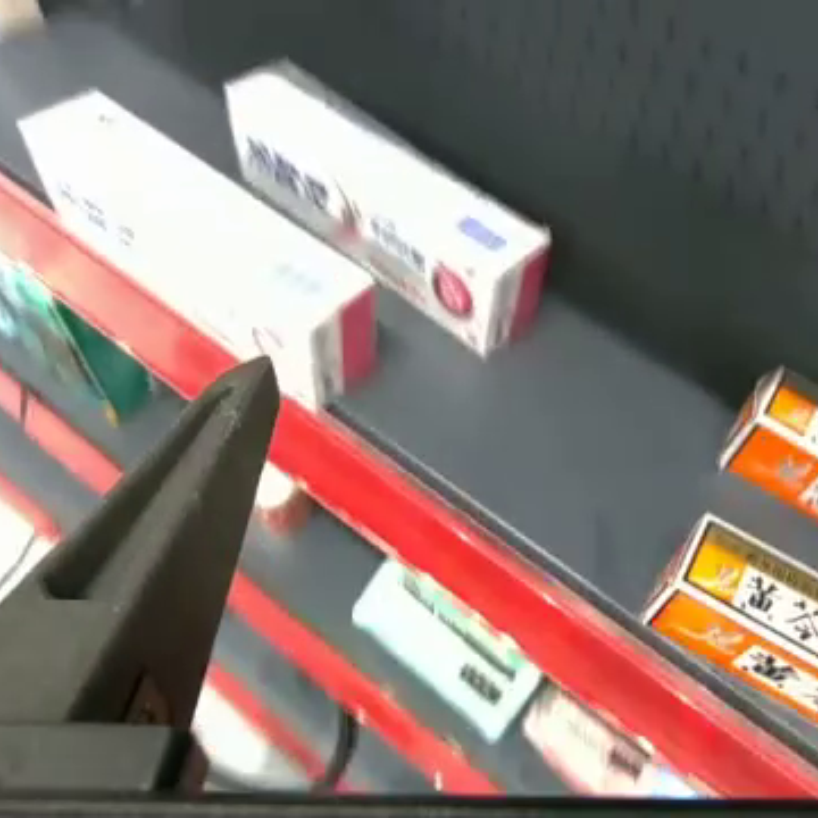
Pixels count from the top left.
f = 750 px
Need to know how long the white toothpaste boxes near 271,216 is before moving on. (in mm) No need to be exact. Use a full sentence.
Lengthwise, the white toothpaste boxes near 271,216 comes in at around 204 millimetres.
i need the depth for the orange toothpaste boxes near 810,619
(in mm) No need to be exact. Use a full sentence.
The orange toothpaste boxes near 810,619 sit 270 millimetres from the camera.
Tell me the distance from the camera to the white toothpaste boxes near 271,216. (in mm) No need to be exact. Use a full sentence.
Relative to the camera, the white toothpaste boxes near 271,216 sit at a depth of 345 millimetres.
